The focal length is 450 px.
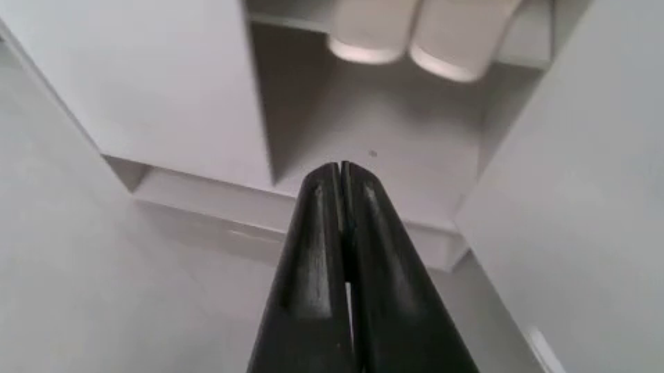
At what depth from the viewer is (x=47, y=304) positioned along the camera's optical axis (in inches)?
30.22

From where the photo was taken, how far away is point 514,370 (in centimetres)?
71.6

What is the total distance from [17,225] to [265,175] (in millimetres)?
528

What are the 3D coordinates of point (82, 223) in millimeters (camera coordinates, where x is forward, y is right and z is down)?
(838, -479, 72)

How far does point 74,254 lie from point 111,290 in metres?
0.108

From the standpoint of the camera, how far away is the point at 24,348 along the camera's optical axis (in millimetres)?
747

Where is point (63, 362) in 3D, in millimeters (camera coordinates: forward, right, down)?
(740, -463, 303)

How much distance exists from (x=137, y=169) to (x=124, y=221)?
103mm

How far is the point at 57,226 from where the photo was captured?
836 millimetres

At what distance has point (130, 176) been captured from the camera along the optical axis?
34.05 inches

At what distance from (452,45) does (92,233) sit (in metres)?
0.721

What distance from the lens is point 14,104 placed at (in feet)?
3.204

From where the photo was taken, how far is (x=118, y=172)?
824 mm

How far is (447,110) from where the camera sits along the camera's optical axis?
771mm
